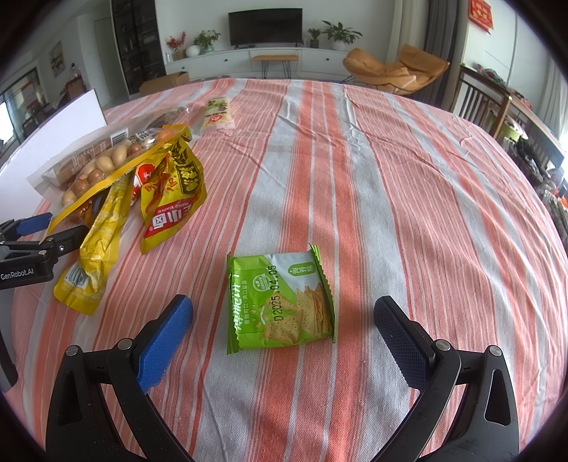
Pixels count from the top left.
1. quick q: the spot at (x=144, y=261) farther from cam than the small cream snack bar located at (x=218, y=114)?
No.
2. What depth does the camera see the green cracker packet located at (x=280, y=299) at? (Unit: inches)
Approximately 4in.
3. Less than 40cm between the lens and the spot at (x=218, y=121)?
Yes.
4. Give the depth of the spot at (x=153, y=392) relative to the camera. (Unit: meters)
Approximately 0.08m.
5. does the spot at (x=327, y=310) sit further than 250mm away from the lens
No.
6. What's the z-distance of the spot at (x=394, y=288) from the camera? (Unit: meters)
Approximately 0.12m.
